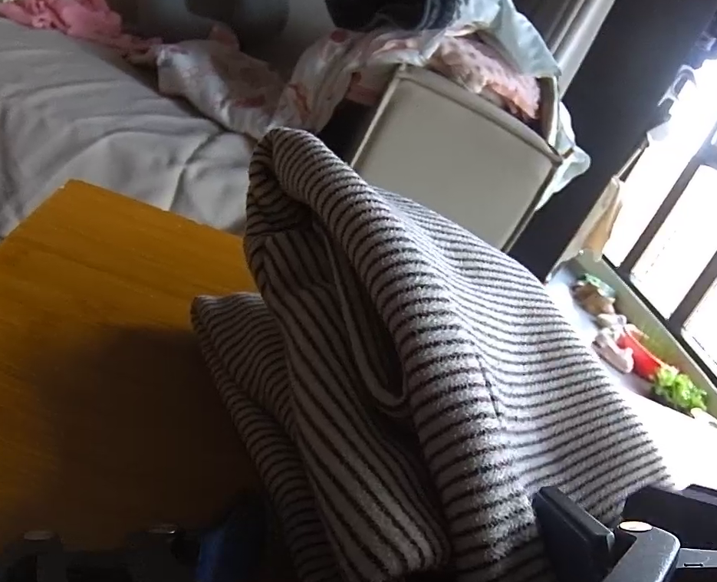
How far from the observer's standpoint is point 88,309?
0.213 m

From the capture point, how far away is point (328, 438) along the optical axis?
4.94 inches

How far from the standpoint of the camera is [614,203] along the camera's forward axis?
1.585m

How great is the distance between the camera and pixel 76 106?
2.207 ft

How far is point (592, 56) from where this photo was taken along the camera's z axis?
109.6 cm

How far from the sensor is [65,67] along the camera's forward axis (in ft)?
2.427

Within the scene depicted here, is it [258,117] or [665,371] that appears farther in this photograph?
[665,371]

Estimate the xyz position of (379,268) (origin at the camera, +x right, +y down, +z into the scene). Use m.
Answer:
(0.005, -0.005, 0.132)

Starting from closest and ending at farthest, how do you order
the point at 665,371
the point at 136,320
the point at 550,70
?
1. the point at 136,320
2. the point at 550,70
3. the point at 665,371

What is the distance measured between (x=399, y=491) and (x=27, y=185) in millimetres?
725

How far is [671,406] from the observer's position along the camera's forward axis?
6.871 feet

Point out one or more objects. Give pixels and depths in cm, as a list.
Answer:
- striped garment [426, 392]: 11.8 cm
- wooden table [36, 346]: 18.1 cm

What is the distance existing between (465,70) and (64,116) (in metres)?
0.518

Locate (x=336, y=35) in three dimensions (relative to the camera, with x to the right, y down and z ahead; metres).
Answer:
(-0.034, -0.351, 0.734)

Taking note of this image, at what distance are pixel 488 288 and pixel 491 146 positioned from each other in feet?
1.871

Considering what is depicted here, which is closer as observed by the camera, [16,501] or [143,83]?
[16,501]

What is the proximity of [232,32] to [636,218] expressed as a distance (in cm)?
313.1

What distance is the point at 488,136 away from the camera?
2.266 ft
